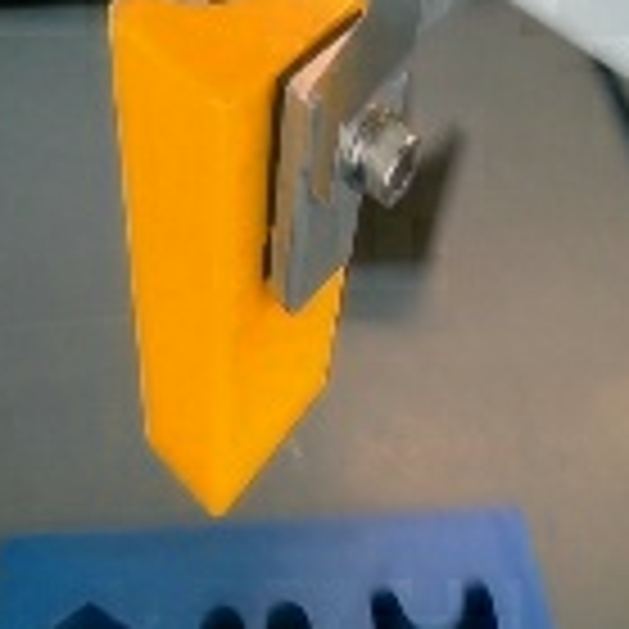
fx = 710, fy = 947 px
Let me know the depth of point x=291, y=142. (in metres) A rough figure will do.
Relative to the camera, point x=291, y=142 sits at a depth of 0.12m.

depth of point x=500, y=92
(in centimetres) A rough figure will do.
Along the camera's viewing axis, point x=500, y=92 is 55cm out.

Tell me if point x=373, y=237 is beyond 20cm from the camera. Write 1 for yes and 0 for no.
1

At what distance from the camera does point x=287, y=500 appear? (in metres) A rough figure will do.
The depth of point x=287, y=500 is 0.37m.

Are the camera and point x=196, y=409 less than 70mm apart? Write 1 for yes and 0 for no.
0

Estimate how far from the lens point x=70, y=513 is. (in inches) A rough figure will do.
Along the camera's viewing axis, point x=70, y=513 is 14in out.

